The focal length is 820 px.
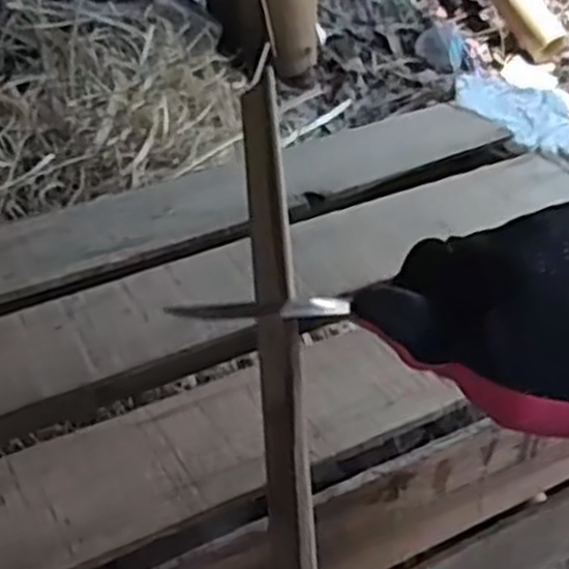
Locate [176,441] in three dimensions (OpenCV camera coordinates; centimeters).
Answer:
(-6.0, 8.9, 45.8)

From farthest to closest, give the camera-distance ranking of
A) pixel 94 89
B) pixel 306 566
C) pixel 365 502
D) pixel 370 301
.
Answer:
pixel 94 89, pixel 365 502, pixel 370 301, pixel 306 566

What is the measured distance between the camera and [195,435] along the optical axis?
18.19 inches

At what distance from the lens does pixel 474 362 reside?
12.91 inches

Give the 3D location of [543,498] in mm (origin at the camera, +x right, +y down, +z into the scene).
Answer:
(182, 150, 557)

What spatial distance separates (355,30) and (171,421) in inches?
50.48

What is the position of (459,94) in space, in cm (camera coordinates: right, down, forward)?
(28.5, -30.1, 136.1)

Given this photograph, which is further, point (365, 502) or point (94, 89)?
point (94, 89)

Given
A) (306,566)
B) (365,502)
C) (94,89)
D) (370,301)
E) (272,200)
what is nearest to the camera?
(306,566)

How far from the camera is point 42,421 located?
0.884m

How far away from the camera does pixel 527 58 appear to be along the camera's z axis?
159.7 centimetres

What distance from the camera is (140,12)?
136.7cm

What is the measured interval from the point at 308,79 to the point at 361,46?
173 millimetres

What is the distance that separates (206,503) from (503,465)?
0.617 ft

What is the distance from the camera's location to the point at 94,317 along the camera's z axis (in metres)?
0.549

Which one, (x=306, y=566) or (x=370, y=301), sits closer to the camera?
(x=306, y=566)

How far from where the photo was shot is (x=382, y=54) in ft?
5.189

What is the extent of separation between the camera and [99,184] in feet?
3.531

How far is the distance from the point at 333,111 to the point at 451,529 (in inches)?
41.08

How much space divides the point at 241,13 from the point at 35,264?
37.97 inches

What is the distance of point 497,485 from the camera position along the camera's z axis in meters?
0.505

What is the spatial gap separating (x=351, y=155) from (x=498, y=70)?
37.66 inches
